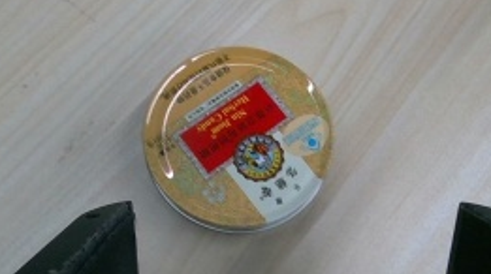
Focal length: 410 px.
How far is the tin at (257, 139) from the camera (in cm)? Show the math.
Actual size ≈ 6.8 cm
Opposite edges: (143, 139), (332, 139)
Size in the image = 332 - 143 = 189 px
Distance from the camera = focal length · actual size / size in the image = 410 · 6.8 / 189 = 14.8 cm
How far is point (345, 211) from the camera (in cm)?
17.1
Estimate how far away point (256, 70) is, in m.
0.154
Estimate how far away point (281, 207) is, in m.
0.144
